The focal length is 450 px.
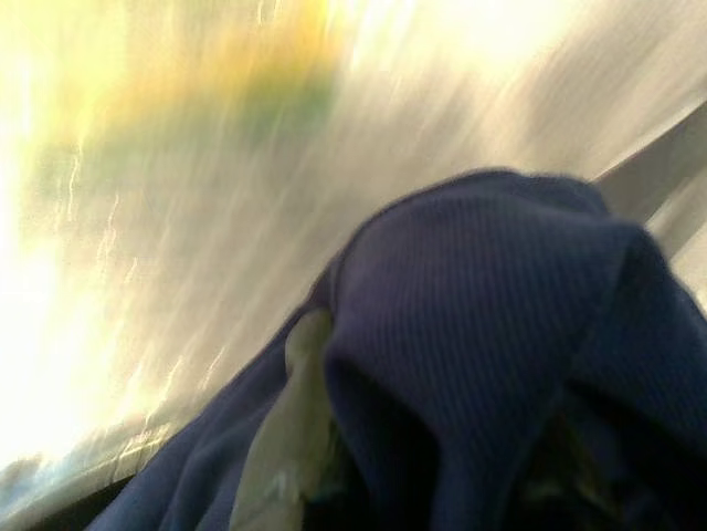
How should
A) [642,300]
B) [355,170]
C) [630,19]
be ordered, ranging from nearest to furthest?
[642,300]
[355,170]
[630,19]

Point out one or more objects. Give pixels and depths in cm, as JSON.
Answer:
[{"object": "navy ribbed garment", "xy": [498, 331], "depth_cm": 5.5}]

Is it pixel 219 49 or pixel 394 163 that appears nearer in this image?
pixel 219 49

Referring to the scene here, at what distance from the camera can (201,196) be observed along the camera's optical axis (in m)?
0.09

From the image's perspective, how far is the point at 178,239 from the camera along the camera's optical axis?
9.6cm

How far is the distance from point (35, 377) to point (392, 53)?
0.11 meters

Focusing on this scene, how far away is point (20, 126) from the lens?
0.07m

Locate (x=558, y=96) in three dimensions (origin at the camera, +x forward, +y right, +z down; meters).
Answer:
(0.163, 0.073, -0.061)

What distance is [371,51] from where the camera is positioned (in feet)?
0.32

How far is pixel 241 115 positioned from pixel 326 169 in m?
0.03

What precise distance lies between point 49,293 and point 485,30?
118mm

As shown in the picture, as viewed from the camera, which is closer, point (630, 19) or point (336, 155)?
point (336, 155)

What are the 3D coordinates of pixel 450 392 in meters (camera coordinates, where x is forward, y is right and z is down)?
(0.054, 0.011, 0.015)

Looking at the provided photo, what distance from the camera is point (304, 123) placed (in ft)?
0.33

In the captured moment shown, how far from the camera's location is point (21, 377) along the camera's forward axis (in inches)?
4.00

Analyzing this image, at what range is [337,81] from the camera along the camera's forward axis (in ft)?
0.32

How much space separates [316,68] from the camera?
9.4 cm

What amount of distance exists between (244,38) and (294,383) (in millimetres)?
61
